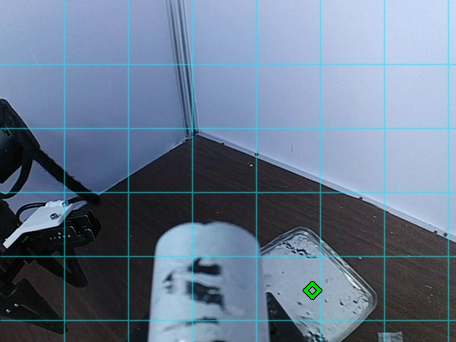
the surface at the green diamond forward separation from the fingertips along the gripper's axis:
6.5 inches
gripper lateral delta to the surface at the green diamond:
right 5.6 inches
